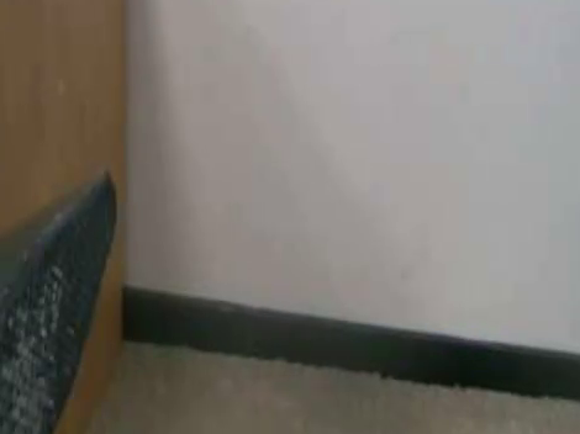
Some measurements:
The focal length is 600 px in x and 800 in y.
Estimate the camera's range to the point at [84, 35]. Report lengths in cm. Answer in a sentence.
The distance from the camera to the point at [84, 35] is 52.8 cm.
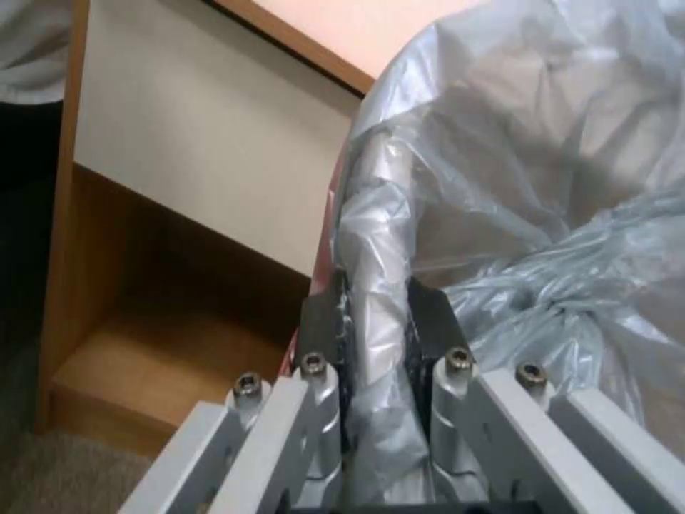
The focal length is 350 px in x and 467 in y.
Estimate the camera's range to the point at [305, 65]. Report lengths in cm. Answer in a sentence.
The distance from the camera to the point at [305, 65] is 31.3 cm.
